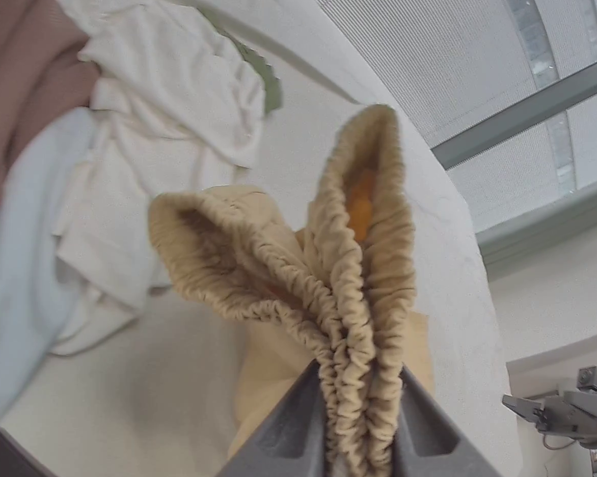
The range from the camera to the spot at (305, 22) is 0.54 m.
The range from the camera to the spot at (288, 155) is 0.32 m.
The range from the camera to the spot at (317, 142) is 0.39 m.
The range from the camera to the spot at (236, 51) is 0.26 m.
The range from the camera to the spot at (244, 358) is 0.20 m.
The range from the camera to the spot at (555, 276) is 1.31 m.
